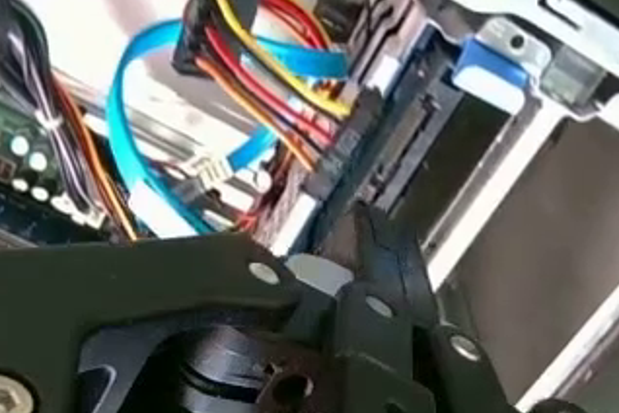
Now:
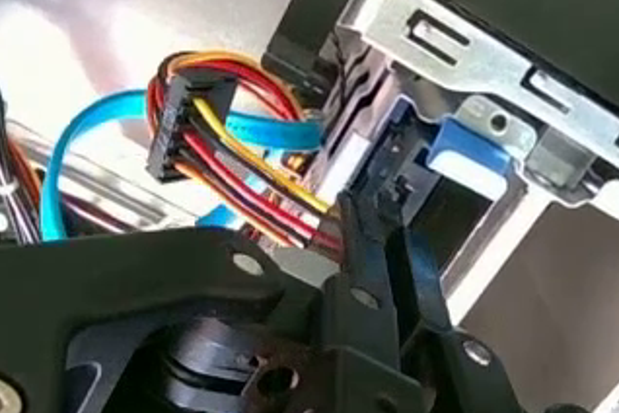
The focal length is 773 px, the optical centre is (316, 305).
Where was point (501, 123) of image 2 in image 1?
[519, 43]
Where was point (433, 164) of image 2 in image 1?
[457, 81]
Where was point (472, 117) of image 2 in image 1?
[493, 38]
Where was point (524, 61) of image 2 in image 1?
out of view
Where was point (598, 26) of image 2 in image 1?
out of view
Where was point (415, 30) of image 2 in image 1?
out of view
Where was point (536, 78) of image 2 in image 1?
out of view
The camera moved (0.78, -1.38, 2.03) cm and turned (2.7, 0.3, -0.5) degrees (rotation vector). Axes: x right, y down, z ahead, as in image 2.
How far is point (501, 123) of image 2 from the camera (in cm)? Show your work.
In image 1: (519, 43)
Lens distortion: small
With the camera's turn undone = (519, 43) rotated by (-2.7, -0.3, 0.5) degrees = (514, 85)
Disparity in y = 85 - 123 = -38 px
Pixels from centre = 85 - 305 = -220 px
Depth = (focal length * move down - pixels from centre * move ahead) / disparity = (773 * (-1.38) - (-220) * 2.03) / (-38) = (-1066.74 - (-446.6)) / (-38) = -620.14 / (-38) = 16.3 cm
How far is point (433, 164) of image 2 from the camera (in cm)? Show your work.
In image 1: (457, 81)
Lens distortion: small
With the camera's turn undone = (457, 81) rotated by (-2.7, -0.3, 0.5) degrees = (453, 121)
Disparity in y = 121 - 164 = -43 px
Pixels from centre = 121 - 305 = -184 px
Depth = (focal length * move down - pixels from centre * move ahead) / disparity = (773 * (-1.38) - (-184) * 2.03) / (-43) = (-1066.74 - (-373.52)) / (-43) = -693.22 / (-43) = 16.1 cm
